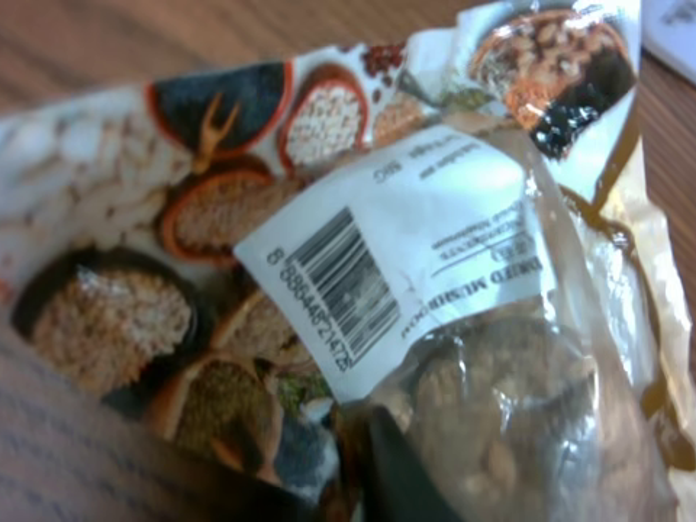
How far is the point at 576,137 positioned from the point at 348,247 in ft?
0.246

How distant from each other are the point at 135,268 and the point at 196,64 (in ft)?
0.169

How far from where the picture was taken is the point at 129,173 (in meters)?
0.098

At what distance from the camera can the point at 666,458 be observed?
139mm

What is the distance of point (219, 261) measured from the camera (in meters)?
0.100

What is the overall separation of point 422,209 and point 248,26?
0.066m

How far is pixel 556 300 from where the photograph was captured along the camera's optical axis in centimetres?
10.0

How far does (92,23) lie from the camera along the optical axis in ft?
0.346

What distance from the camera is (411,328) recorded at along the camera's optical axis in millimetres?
96

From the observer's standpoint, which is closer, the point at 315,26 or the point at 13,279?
the point at 13,279

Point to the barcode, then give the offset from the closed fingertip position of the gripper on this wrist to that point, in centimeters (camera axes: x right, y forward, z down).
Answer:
(337, 292), offset (-0.1, 0.0, -2.8)

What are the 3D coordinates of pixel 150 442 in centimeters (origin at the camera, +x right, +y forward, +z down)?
(-4.2, 10.0, 3.9)

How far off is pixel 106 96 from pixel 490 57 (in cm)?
9.2

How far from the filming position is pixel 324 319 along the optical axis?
0.096 meters

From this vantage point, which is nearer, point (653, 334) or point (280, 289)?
point (280, 289)

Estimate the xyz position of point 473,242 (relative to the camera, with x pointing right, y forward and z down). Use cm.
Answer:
(2.5, 9.5, -0.4)

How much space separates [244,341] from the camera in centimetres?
9.9
